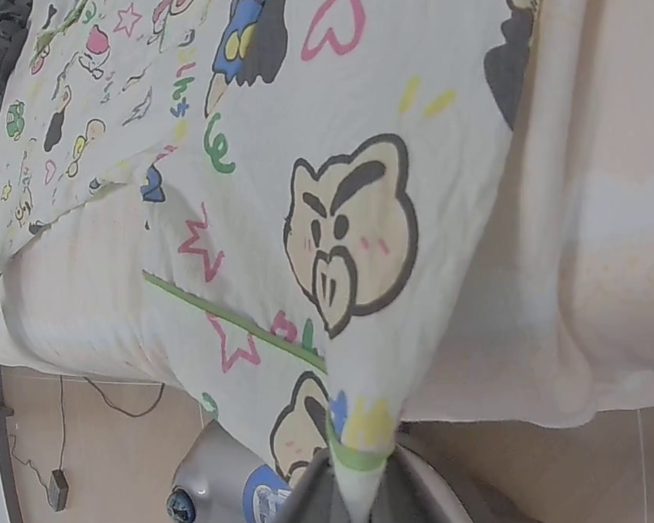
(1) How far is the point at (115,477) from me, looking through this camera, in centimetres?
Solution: 109.5 centimetres
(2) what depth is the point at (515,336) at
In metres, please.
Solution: 0.089 metres
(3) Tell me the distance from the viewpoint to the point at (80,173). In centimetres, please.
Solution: 23.2 centimetres
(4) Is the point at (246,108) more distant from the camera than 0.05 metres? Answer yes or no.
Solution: yes
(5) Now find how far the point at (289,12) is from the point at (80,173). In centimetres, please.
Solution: 20.3 centimetres
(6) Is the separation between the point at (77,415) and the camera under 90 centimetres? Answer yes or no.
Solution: no
